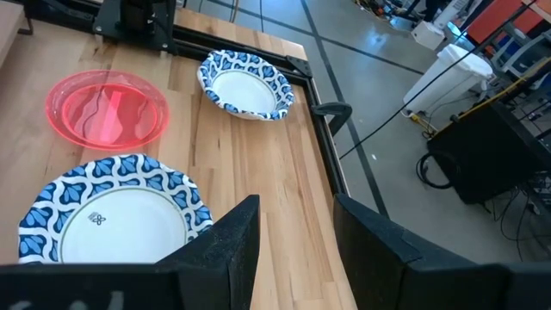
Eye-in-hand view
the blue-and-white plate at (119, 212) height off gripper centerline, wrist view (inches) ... down: 5.0
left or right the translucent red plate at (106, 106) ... left
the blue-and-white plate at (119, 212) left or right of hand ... left
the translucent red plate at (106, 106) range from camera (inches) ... 16.4
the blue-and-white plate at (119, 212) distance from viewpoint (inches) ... 13.4
